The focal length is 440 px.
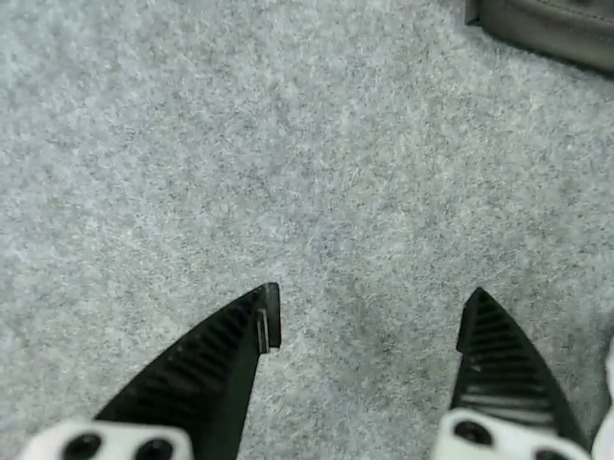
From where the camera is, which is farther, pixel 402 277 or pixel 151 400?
pixel 402 277

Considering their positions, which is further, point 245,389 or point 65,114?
point 65,114

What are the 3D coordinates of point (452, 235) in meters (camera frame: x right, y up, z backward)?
(0.066, -0.004, -0.183)

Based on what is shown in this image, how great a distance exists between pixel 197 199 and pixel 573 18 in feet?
0.515

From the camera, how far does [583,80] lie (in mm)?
172

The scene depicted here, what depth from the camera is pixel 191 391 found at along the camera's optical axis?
88mm

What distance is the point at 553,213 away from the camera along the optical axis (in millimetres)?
182

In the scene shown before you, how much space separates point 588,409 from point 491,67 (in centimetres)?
15.7

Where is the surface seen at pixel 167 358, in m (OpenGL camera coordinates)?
(-0.028, -0.029, -0.096)

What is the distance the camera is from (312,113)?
0.174 metres

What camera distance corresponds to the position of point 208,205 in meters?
0.180

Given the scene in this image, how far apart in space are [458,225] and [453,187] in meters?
0.016

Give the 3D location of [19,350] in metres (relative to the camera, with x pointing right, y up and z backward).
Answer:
(-0.119, -0.054, -0.189)

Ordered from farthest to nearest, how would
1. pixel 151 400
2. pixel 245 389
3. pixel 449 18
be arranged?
pixel 449 18, pixel 245 389, pixel 151 400

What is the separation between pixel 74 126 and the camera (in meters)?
0.175

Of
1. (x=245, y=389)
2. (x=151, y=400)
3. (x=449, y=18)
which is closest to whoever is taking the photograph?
(x=151, y=400)

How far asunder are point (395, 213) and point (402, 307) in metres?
0.041

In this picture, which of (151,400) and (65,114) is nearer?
(151,400)

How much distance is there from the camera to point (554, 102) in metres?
0.174

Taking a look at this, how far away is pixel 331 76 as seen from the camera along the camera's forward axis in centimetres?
17.2

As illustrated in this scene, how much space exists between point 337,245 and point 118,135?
0.326 feet

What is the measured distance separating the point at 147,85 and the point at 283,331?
0.377 ft

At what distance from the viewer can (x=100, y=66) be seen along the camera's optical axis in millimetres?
172
